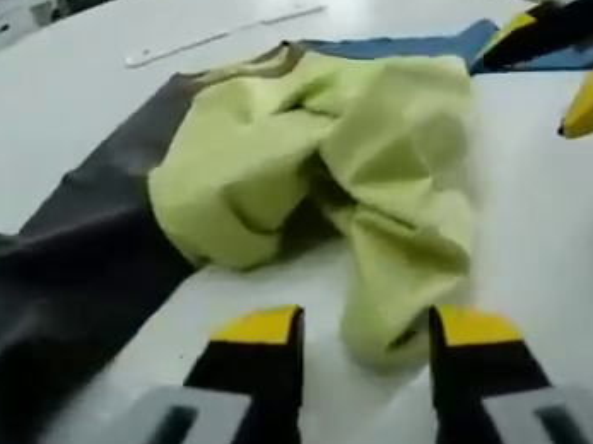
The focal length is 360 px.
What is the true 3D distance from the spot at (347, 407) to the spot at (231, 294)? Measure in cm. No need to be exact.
about 7 cm
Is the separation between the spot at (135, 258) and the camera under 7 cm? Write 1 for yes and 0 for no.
0
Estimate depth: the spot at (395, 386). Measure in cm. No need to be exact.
about 13 cm
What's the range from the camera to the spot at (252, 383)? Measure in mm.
about 79 mm
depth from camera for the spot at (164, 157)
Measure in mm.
about 225 mm
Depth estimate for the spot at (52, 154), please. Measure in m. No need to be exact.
about 0.25 m
